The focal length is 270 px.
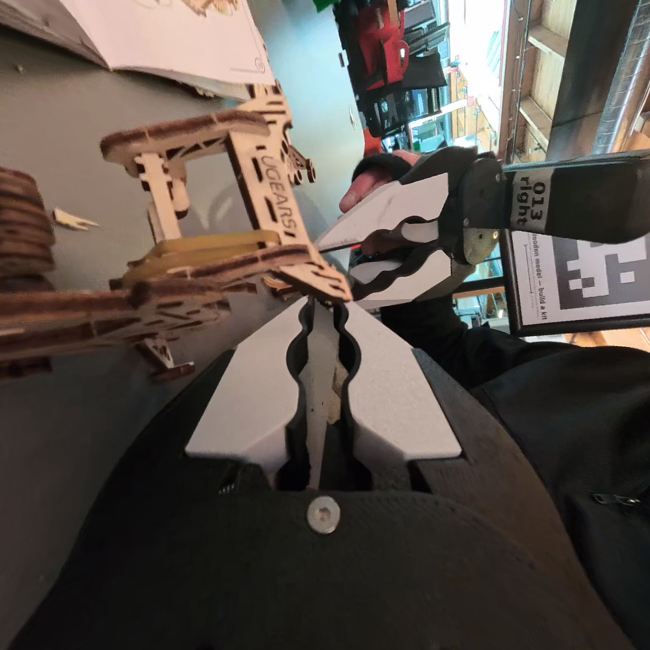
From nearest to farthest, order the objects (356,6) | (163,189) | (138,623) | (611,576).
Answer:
(138,623)
(163,189)
(611,576)
(356,6)

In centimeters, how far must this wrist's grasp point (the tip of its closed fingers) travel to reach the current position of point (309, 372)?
7.2

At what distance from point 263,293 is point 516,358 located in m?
0.367

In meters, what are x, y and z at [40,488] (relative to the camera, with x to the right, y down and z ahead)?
(-0.068, 0.039, 0.065)

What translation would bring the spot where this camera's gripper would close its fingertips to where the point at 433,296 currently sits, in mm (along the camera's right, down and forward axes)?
(80, -6, 49)

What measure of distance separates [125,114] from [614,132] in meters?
4.488

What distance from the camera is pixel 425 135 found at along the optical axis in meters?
4.563

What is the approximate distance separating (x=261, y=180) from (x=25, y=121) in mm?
67

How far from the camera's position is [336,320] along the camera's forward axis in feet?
0.425

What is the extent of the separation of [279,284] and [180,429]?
0.114m

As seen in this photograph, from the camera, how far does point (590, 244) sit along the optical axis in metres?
0.525

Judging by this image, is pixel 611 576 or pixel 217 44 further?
pixel 611 576

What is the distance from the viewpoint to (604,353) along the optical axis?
31.4 centimetres

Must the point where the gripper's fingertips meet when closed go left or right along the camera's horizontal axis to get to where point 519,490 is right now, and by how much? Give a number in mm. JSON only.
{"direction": "right", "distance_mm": 40}

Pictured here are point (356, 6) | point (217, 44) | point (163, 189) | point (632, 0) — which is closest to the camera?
point (163, 189)

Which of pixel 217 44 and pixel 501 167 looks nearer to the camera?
pixel 217 44

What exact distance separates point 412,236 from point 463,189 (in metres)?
0.042

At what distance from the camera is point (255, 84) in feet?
0.560

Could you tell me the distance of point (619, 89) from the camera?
8.634 feet

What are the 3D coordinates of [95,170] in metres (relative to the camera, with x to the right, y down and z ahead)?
(-0.071, -0.048, 0.085)

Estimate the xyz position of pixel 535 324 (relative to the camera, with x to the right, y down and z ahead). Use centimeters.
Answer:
(43.8, -0.2, 56.9)

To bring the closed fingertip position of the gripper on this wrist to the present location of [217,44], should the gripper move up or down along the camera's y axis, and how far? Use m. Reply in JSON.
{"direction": "up", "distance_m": 0.112}

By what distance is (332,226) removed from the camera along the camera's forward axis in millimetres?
152

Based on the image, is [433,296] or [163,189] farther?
[433,296]

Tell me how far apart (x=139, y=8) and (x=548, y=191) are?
224mm

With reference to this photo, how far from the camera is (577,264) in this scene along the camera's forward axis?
535 mm

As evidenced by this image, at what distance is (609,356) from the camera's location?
1.011 ft
